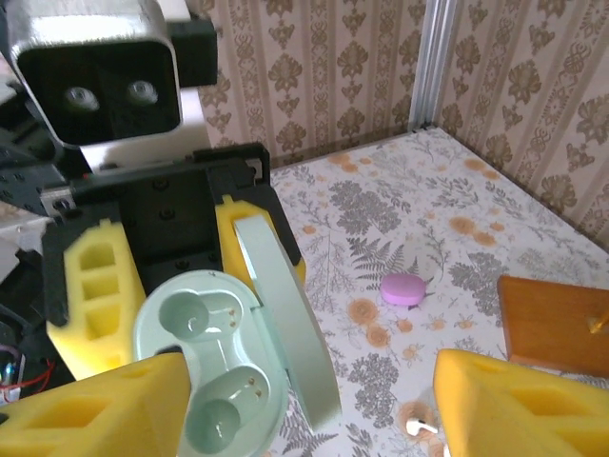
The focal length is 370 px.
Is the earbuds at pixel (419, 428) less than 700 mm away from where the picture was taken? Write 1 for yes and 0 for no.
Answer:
1
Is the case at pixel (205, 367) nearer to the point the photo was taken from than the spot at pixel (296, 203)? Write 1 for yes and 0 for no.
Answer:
1
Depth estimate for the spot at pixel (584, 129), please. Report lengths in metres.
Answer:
Approximately 0.552 m.
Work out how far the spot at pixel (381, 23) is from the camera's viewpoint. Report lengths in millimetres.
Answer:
Approximately 716 mm.
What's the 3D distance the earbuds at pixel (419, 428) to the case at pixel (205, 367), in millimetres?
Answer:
Approximately 362 mm.
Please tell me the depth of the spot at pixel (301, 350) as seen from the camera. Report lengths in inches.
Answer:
Approximately 3.4 in.
